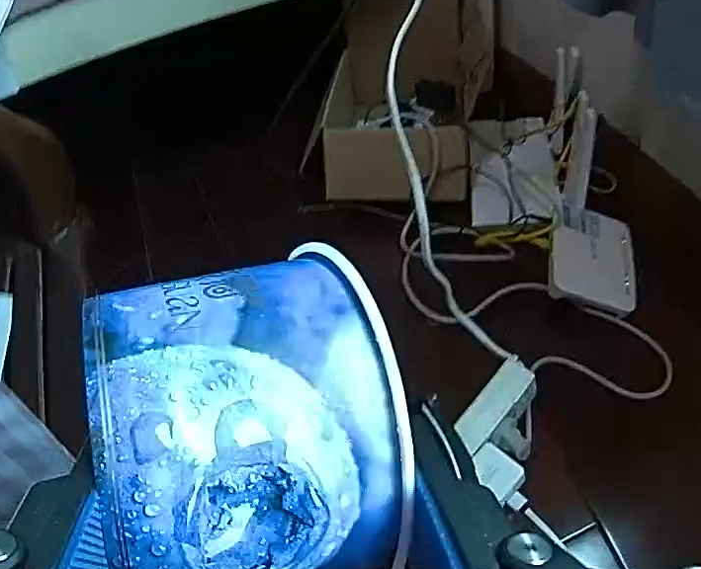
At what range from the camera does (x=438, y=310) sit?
2.360 feet

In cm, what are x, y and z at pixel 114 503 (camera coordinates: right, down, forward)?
(-3.8, 3.7, 9.0)

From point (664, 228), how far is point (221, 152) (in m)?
0.71

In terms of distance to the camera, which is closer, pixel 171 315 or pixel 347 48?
pixel 171 315

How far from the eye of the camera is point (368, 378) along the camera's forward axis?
0.10 meters

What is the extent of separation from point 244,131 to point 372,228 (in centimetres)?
35.2

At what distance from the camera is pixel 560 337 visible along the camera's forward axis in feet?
2.19

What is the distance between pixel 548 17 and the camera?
84.7 cm

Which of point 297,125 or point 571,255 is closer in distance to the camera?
point 571,255

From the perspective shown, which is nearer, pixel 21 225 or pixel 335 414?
pixel 335 414

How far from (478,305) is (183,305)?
626mm

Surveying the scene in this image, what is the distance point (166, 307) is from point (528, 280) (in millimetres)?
664

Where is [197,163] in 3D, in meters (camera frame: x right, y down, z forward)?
(-0.255, -0.205, 0.986)

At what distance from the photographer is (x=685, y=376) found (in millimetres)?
612

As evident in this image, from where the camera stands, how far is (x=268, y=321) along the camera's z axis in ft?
0.35

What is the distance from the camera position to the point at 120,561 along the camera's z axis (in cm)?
9.0

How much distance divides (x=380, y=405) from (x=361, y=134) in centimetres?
72.8

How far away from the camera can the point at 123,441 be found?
0.09 metres

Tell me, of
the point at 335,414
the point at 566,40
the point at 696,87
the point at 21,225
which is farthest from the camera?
the point at 566,40

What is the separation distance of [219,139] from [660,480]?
0.86 metres

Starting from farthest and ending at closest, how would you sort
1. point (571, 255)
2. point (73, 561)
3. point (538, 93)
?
1. point (538, 93)
2. point (571, 255)
3. point (73, 561)

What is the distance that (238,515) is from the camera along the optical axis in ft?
0.30

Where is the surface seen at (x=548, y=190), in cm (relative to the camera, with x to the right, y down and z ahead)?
(27.1, -12.5, 78.9)
